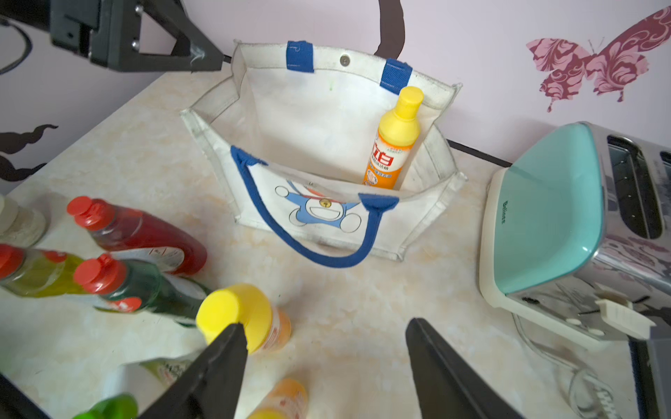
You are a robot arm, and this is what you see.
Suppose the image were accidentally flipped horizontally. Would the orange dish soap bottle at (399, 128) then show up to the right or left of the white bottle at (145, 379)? Left
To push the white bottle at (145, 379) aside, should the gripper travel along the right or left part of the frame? Left
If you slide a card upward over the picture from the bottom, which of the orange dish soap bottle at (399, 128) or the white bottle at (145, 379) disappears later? The orange dish soap bottle
